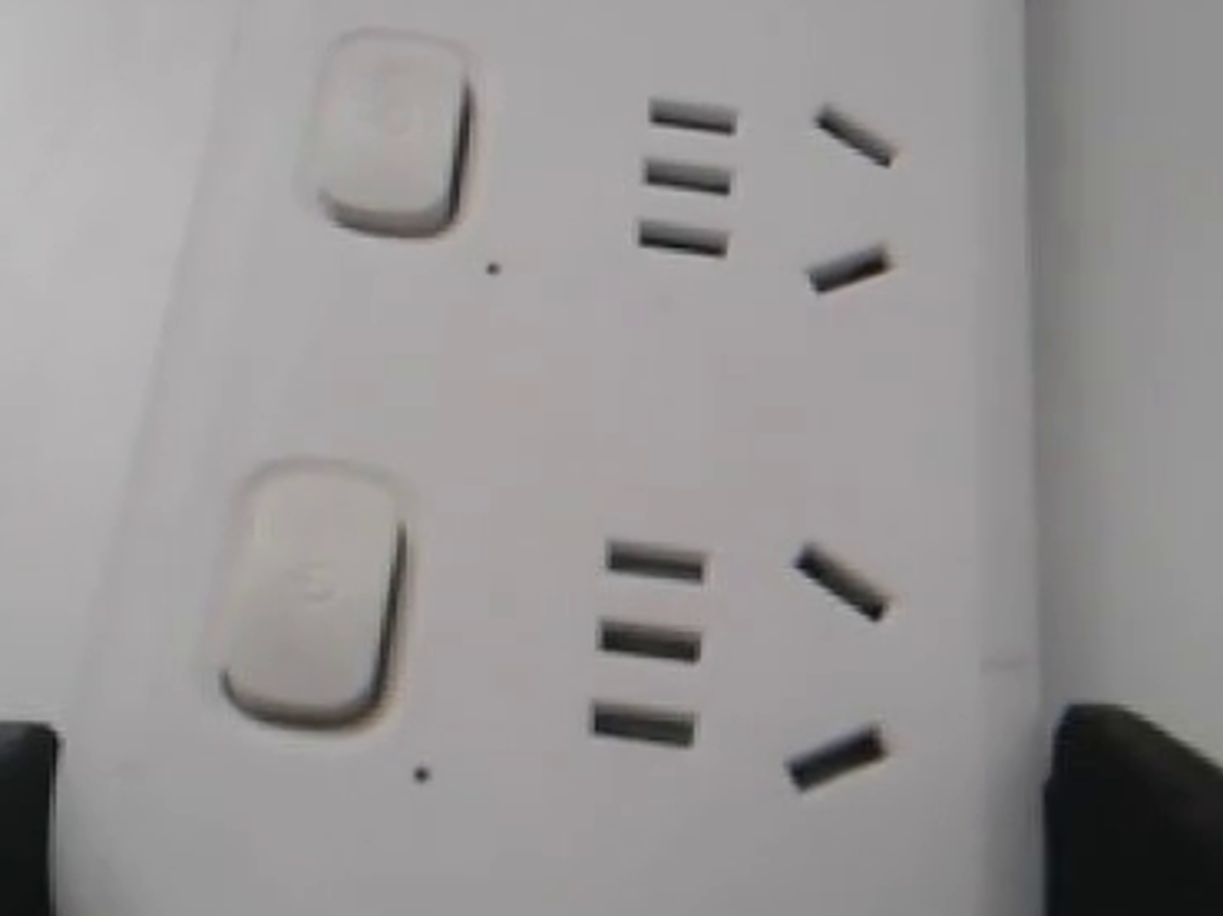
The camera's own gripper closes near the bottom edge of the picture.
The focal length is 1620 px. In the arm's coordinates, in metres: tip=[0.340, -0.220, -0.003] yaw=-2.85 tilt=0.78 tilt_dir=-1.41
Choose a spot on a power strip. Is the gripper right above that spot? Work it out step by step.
Power strip: pixel (649, 854)
Where the gripper would land: (558, 898)
Offset right in the picture ≈ 0.005 m
Offset up in the picture ≈ 0.002 m
Picture right, in the arm's axes = (cos(yaw), sin(yaw)) = (cos(-2.85), sin(-2.85)) = (-0.958, -0.287)
Picture up, in the arm's axes = (-sin(yaw), cos(yaw)) = (0.287, -0.958)
Move = offset right × picture right + offset up × picture up = 0.005 × (-0.958, -0.287) + 0.002 × (0.287, -0.958) = (-0.004, -0.003) m
New position = tip + move = (0.340, -0.220) + (-0.004, -0.003) = (0.336, -0.223) m
Length of the move = √((-0.004)² + (-0.003)²) = 0.005 m
Lined up (within 0.02 m)? 0.005 < 0.02, so yes
